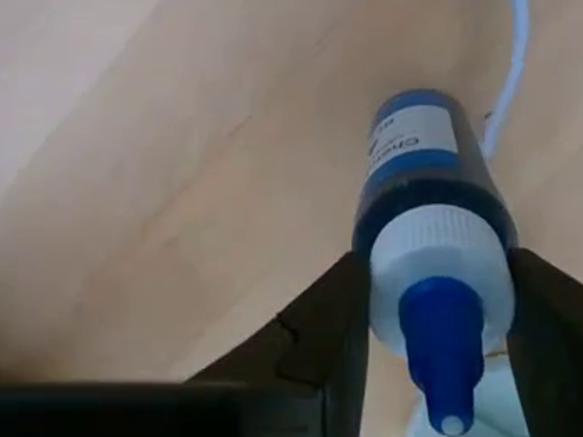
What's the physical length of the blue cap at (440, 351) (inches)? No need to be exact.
Measured end to end, the blue cap at (440, 351) is approximately 1 in.
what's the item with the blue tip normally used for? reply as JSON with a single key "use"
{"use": "holding and dispensing small amounts of liquid"}
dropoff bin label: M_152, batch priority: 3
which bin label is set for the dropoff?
The dropoff bin label is M_152.
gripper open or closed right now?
Partly open, jaws around an object
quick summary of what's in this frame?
A small dark blue bottle with a white collar and a blue tip sits between dark gripper jaws above a light wood-look surface, with a pale cord behind it.
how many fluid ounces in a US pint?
There are 16 US fluid ounces in a US pint.
